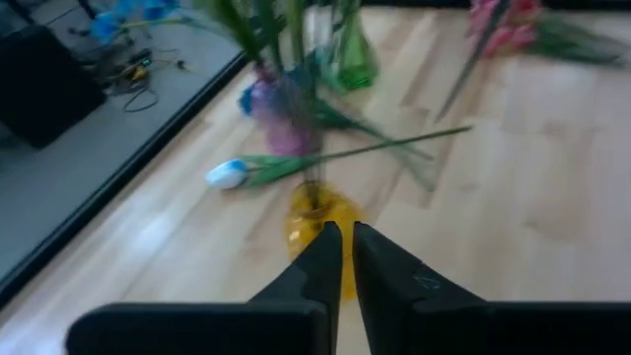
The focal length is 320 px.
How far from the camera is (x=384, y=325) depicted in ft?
0.234

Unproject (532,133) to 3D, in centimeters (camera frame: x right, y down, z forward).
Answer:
(25.2, -5.5, 37.2)

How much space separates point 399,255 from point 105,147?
2454mm

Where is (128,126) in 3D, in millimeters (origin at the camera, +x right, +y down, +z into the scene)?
(-1295, -367, 2162)

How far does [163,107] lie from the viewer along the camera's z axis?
221.6cm

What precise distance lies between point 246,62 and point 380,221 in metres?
0.429

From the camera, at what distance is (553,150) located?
1.153 ft

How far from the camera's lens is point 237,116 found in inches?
20.24

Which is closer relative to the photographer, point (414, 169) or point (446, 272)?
point (446, 272)

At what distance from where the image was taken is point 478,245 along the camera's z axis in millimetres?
305

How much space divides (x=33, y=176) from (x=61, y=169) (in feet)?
0.659

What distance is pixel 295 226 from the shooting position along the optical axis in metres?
0.247

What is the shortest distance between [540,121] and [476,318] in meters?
0.431

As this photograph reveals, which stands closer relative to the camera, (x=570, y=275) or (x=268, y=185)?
(x=570, y=275)

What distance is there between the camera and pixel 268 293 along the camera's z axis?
61 millimetres

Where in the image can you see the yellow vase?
(321, 222)

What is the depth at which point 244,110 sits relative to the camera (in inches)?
19.41

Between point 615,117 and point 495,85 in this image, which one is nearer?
point 615,117
